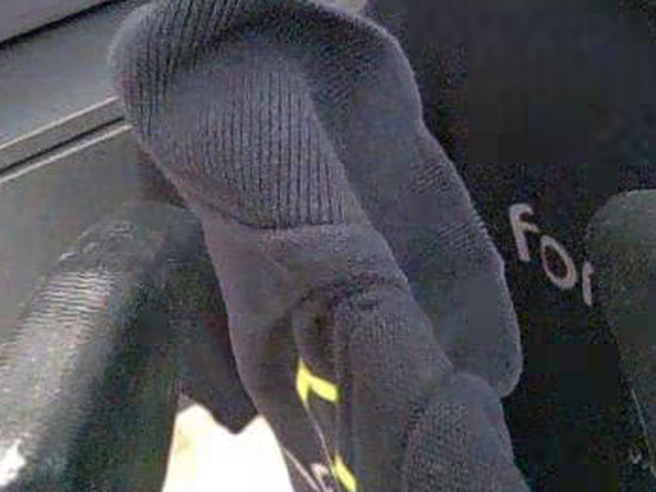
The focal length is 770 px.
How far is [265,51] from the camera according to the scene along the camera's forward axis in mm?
109

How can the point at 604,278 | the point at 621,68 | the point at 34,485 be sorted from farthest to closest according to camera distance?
the point at 621,68 > the point at 604,278 > the point at 34,485

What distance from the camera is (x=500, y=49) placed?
0.259 metres

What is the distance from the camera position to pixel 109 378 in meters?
0.065

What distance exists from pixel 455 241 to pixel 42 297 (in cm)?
10.2

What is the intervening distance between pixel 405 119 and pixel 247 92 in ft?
0.111

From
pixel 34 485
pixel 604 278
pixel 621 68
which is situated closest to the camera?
pixel 34 485

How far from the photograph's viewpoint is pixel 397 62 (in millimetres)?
123

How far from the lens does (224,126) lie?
0.109 metres

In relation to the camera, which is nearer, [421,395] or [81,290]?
[81,290]

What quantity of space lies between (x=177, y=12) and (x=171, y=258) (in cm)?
3.5

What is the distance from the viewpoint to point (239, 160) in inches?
4.35

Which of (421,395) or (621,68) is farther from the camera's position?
(621,68)

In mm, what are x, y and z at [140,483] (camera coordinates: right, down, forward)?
(-17, 22, 72)

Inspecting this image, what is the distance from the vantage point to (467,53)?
271mm

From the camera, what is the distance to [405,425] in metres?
0.110

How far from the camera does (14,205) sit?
542 mm

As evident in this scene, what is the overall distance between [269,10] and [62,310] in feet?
0.180

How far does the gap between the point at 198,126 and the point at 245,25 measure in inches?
0.63

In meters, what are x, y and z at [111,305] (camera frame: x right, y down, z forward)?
(-0.020, 0.005, 0.070)

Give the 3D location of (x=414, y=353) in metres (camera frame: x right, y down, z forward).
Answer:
(0.013, 0.016, 0.115)
